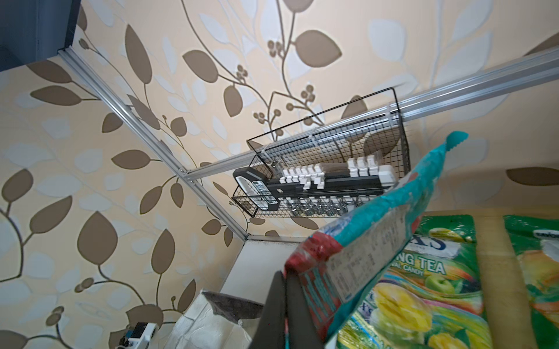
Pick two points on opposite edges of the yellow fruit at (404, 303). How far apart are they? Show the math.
Actual size ≈ 3.2 cm
Edges: (393, 322), (411, 293)
Size in pixels = sqrt((411 - 393)^2 + (322 - 293)^2) = 34 px
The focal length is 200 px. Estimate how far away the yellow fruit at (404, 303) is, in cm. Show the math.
Depth = focal length * actual size / size in pixels = 200 * 3.2 / 34 = 18.8 cm
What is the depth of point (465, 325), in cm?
17.2
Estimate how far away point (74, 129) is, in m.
0.63
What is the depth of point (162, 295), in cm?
74.5
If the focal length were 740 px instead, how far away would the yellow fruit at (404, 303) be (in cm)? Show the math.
Depth = focal length * actual size / size in pixels = 740 * 3.2 / 34 = 69.6 cm
